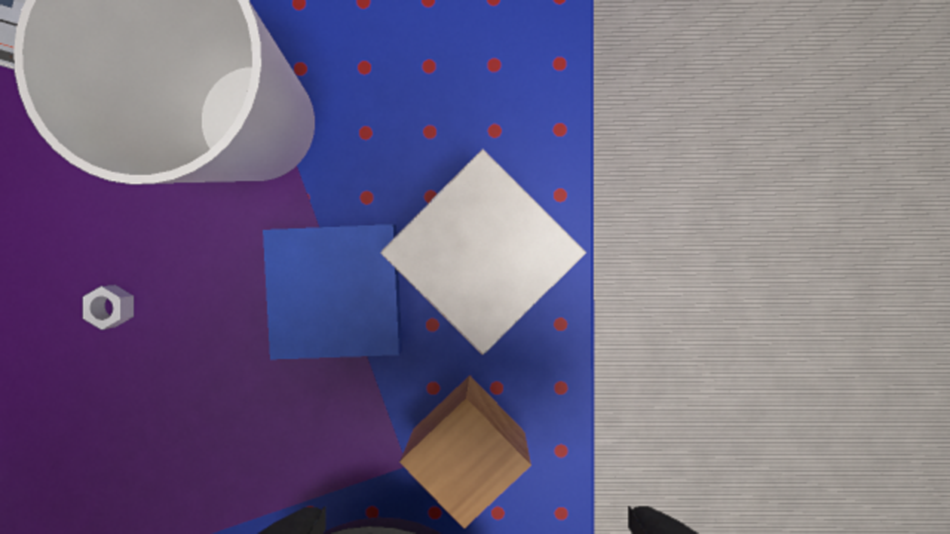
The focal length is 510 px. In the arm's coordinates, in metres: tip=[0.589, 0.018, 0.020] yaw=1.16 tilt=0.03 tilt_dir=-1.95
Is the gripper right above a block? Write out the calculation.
Block: pixel (466, 451)
Spot straight below the gripper: (480, 443)
Offset right in the picture: about -0.006 m
Offset up in the picture: about -0.003 m
Picture right, in the arm's axes = (cos(yaw), sin(yaw)) = (cos(1.16), sin(1.16)) = (0.399, 0.917)
Picture up, in the arm's axes = (-sin(yaw), cos(yaw)) = (-0.917, 0.399)
Move = offset right * picture right + offset up * picture up = -0.006 * (0.399, 0.917) + (-0.003) * (-0.917, 0.399) = (0.000, -0.007) m
Goal = tip + move = (0.589, 0.018) + (0.000, -0.007) = (0.589, 0.011) m
Length of the move = sqrt(0.000^2 + (-0.007)^2) = 0.007 m
Lined up (within 0.02 m)? 0.007 < 0.02, so yes
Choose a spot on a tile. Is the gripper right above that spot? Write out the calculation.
Tile: pixel (331, 292)
Spot straight below the gripper: (480, 443)
Offset right in the picture: about -0.075 m
Offset up in the picture: about 0.065 m
Picture right, in the arm's axes = (cos(yaw), sin(yaw)) = (cos(1.16), sin(1.16)) = (0.399, 0.917)
Picture up, in the arm's axes = (-sin(yaw), cos(yaw)) = (-0.917, 0.399)
Move = offset right * picture right + offset up * picture up = -0.075 * (0.399, 0.917) + 0.065 * (-0.917, 0.399) = (-0.090, -0.043) m
Goal = tip + move = (0.589, 0.018) + (-0.090, -0.043) = (0.499, -0.025) m
Length of the move = sqrt((-0.090)^2 + (-0.043)^2) = 0.100 m
Lined up (within 0.02 m)? 0.100 >= 0.02, so no
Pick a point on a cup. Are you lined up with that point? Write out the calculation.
Cup: pixel (162, 89)
Spot straight below the gripper: (480, 443)
Offset right in the picture: about -0.146 m
Offset up in the picture: about 0.162 m
Picture right, in the arm's axes = (cos(yaw), sin(yaw)) = (cos(1.16), sin(1.16)) = (0.399, 0.917)
Picture up, in the arm's axes = (-sin(yaw), cos(yaw)) = (-0.917, 0.399)
Move = offset right * picture right + offset up * picture up = -0.146 * (0.399, 0.917) + 0.162 * (-0.917, 0.399) = (-0.207, -0.069) m
Goal = tip + move = (0.589, 0.018) + (-0.207, -0.069) = (0.382, -0.051) m
Length of the move = sqrt((-0.207)^2 + (-0.069)^2) = 0.218 m
Lined up (within 0.02 m)? 0.218 >= 0.02, so no
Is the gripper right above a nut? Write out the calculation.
Nut: pixel (98, 306)
Spot straight below the gripper: (480, 443)
Offset right in the picture: about -0.200 m
Offset up in the picture: about 0.059 m
Picture right, in the arm's axes = (cos(yaw), sin(yaw)) = (cos(1.16), sin(1.16)) = (0.399, 0.917)
Picture up, in the arm's axes = (-sin(yaw), cos(yaw)) = (-0.917, 0.399)
Move = offset right * picture right + offset up * picture up = -0.200 * (0.399, 0.917) + 0.059 * (-0.917, 0.399) = (-0.134, -0.160) m
Goal = tip + move = (0.589, 0.018) + (-0.134, -0.160) = (0.455, -0.142) m
Length of the move = sqrt((-0.134)^2 + (-0.160)^2) = 0.209 m
Lined up (within 0.02 m)? 0.209 >= 0.02, so no
